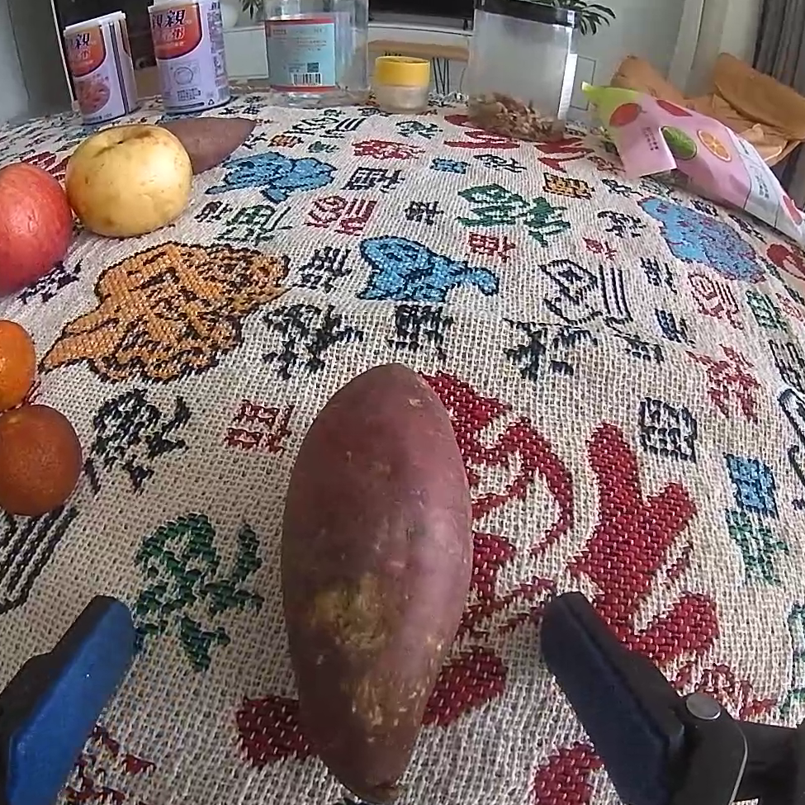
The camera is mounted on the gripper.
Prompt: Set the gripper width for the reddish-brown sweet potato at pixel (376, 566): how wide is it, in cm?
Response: 3.6 centimetres

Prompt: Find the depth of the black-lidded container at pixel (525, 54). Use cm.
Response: 26.8 centimetres

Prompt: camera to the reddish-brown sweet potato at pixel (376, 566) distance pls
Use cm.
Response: 8.6 centimetres

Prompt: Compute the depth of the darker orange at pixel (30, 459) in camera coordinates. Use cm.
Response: 11.7 centimetres

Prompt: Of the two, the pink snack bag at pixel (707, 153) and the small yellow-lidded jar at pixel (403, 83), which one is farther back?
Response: The small yellow-lidded jar

